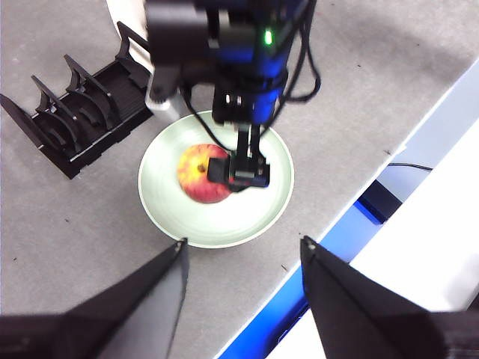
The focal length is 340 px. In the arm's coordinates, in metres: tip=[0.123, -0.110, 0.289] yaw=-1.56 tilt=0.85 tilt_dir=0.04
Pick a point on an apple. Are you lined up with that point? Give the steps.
Apple: pixel (191, 171)
Spot straight below the gripper: (255, 330)
Offset right in the image: about -0.069 m
Offset up in the image: about 0.161 m
Image right, in the arm's axes = (cos(yaw), sin(yaw)) = (cos(-1.56), sin(-1.56)) = (0.011, -1.000)
Image up, in the arm's axes = (-sin(yaw), cos(yaw)) = (1.000, 0.011)
Move = offset right * image right + offset up * image up = -0.069 * (0.011, -1.000) + 0.161 * (1.000, 0.011) = (0.160, 0.071) m
New position = tip + move = (0.123, -0.110) + (0.160, 0.071) = (0.283, -0.039) m
Length of the move = sqrt(0.160^2 + 0.071^2) = 0.175 m
Lined up (within 0.02 m)? 0.175 >= 0.02, so no
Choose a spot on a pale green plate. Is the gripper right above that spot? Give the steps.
Pale green plate: pixel (230, 222)
Spot straight below the gripper: (255, 330)
Offset right in the image: about -0.030 m
Offset up in the image: about 0.124 m
Image right, in the arm's axes = (cos(yaw), sin(yaw)) = (cos(-1.56), sin(-1.56)) = (0.011, -1.000)
Image up, in the arm's axes = (-sin(yaw), cos(yaw)) = (1.000, 0.011)
Move = offset right * image right + offset up * image up = -0.030 * (0.011, -1.000) + 0.124 * (1.000, 0.011) = (0.124, 0.031) m
New position = tip + move = (0.123, -0.110) + (0.124, 0.031) = (0.247, -0.079) m
Length of the move = sqrt(0.124^2 + 0.031^2) = 0.128 m
Lined up (within 0.02 m)? 0.128 >= 0.02, so no
